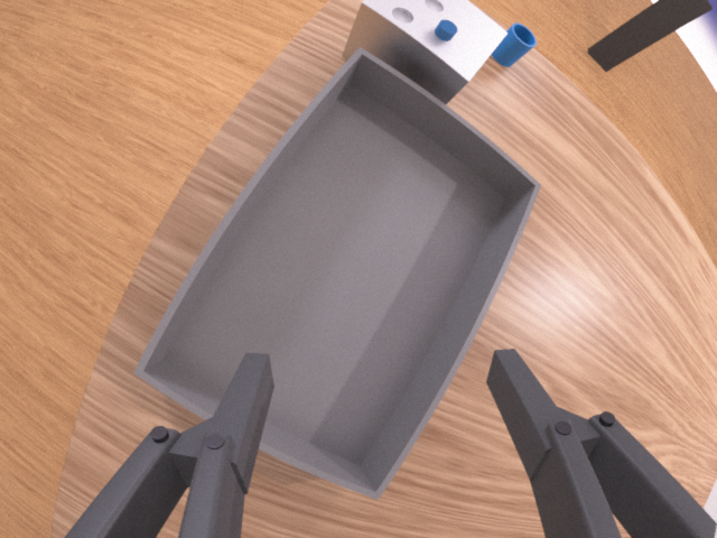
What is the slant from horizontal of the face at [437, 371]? Approximately 90 degrees
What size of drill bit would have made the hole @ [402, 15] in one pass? Approximately 0.7 inches
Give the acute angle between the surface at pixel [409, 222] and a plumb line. Approximately 90 degrees
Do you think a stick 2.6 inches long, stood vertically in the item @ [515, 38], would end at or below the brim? No
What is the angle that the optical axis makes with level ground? Approximately 75 degrees
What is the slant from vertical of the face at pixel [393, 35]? Approximately 0 degrees
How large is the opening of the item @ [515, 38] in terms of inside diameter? Approximately 1.2 inches
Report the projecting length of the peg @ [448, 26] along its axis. Approximately 0.4 inches
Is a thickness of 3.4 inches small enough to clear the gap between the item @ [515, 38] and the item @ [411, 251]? Yes
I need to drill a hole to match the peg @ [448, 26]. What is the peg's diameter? Approximately 0.6 inches
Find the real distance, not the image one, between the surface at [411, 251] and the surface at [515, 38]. Approximately 10.6 inches
